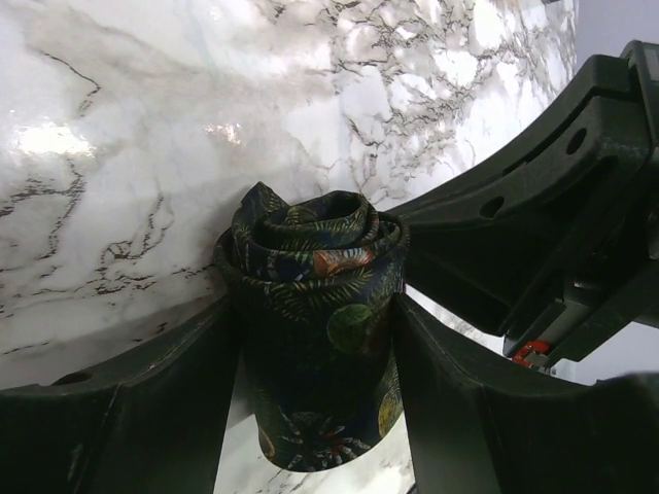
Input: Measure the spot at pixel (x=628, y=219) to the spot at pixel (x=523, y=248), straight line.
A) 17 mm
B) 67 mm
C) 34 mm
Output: C
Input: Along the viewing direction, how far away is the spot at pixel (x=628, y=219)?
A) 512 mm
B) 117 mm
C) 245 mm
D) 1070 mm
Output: B
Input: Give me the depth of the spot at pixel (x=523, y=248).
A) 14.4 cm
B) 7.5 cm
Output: A
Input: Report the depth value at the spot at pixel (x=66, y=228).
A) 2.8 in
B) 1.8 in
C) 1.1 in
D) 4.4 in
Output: D
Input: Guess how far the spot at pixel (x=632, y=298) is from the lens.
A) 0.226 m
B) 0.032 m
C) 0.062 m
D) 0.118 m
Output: D
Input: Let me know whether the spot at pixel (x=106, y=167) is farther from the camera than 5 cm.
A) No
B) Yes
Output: B
